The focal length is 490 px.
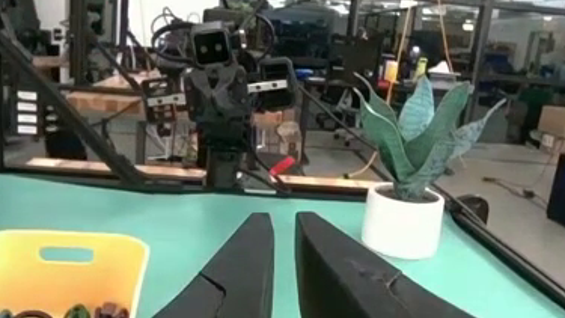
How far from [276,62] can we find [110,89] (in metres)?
1.380

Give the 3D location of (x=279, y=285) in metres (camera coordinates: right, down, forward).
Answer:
(-0.004, 0.134, 0.524)

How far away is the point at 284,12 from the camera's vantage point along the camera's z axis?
432.8cm

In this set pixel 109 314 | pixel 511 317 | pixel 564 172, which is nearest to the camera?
pixel 109 314

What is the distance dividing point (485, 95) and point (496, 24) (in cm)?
65.2

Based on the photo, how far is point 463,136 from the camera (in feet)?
1.931

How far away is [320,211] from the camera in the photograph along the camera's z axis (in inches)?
28.91

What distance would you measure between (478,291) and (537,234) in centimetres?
289.5

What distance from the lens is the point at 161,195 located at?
2.417ft

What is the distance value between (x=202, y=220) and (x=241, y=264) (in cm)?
60.1

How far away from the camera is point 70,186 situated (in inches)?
28.59

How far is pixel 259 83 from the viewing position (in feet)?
1.953

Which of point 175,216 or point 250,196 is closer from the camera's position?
point 175,216

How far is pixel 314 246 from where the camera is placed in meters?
0.088

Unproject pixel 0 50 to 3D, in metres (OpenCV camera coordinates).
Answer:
(-0.408, -0.157, 0.678)

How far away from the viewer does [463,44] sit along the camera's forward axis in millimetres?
4622

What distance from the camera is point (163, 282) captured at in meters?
0.500

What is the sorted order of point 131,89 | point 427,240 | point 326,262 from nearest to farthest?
1. point 326,262
2. point 427,240
3. point 131,89

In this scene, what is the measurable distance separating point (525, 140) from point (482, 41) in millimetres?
1283

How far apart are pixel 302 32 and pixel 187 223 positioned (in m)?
3.900

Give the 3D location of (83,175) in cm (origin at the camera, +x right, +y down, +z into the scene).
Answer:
(-32.2, 2.7, 77.2)

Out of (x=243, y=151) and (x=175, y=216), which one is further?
(x=243, y=151)
